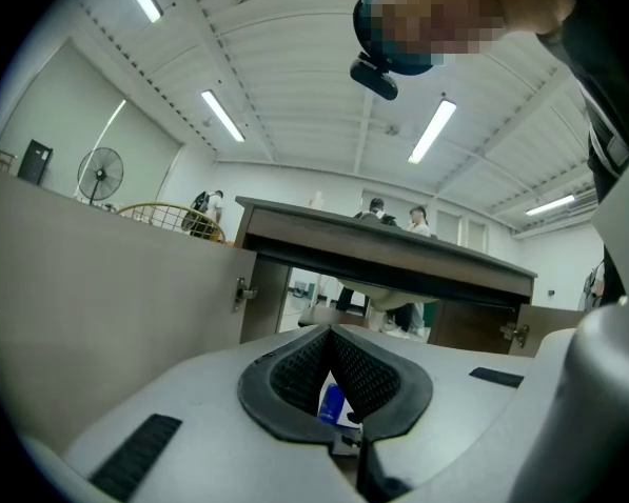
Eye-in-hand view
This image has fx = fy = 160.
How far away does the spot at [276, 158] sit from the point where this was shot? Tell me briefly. Estimated at 3.45 metres.
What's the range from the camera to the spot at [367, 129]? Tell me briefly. The camera is 2.07 metres from the spot at [367, 129].
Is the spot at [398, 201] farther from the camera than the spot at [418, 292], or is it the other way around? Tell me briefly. The farther one is the spot at [398, 201].
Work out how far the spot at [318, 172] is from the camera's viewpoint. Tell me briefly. Close to 3.33 metres.
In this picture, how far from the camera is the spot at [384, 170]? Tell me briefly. 2.95 metres or so.
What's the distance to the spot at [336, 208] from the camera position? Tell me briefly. About 3.17 metres.
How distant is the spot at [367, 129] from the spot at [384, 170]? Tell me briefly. They're about 1.11 metres apart.
